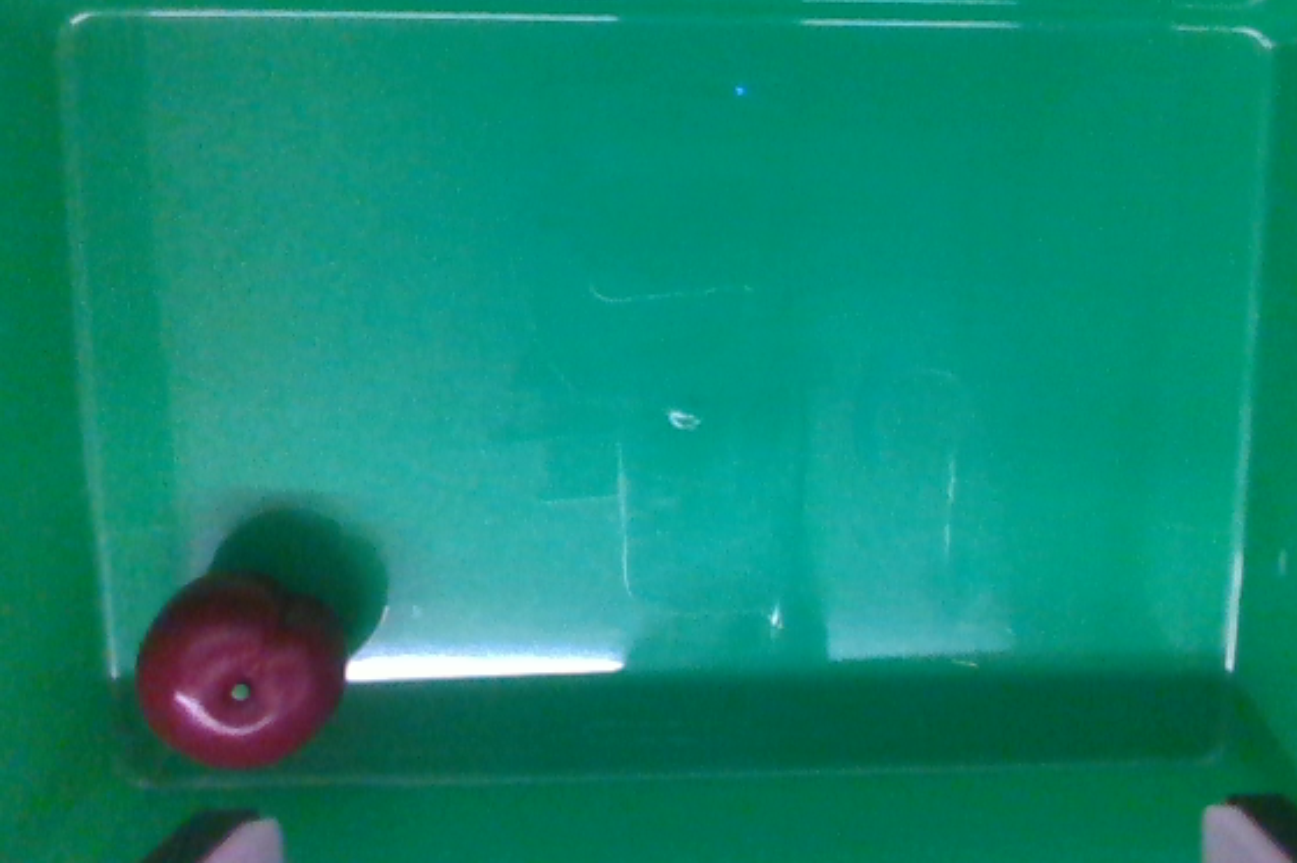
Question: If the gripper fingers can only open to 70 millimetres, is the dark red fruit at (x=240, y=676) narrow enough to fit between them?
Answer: Yep.

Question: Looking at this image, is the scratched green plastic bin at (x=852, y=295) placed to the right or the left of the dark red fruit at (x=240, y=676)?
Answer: Right.

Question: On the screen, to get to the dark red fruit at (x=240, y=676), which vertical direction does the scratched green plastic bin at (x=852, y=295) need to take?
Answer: Down.

